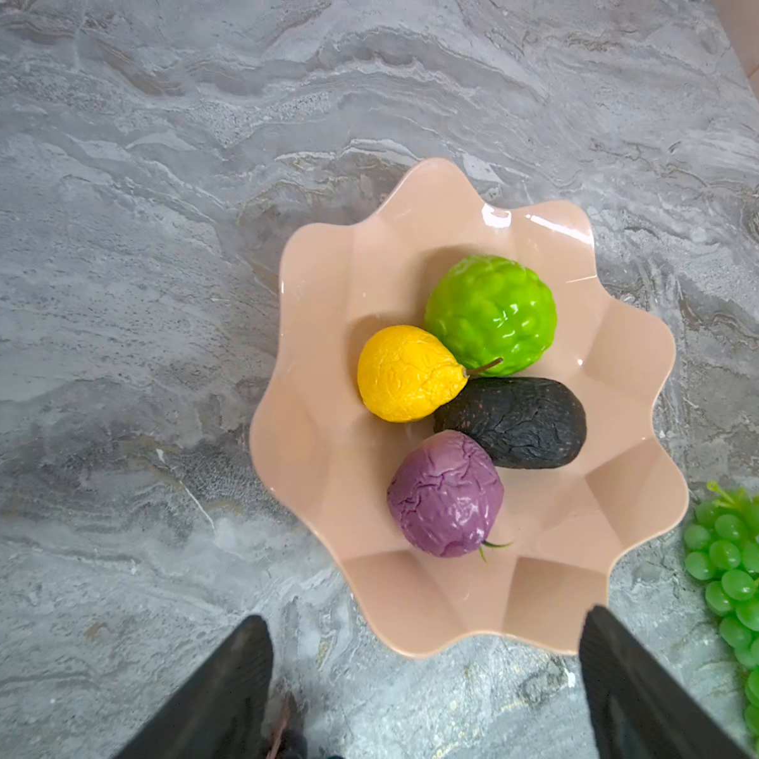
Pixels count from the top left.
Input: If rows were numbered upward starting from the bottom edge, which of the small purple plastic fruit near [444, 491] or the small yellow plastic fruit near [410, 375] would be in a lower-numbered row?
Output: the small purple plastic fruit
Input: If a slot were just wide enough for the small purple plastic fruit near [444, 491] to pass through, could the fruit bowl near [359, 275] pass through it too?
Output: no
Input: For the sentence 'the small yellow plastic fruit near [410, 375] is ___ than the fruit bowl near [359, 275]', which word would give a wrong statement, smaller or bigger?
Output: bigger
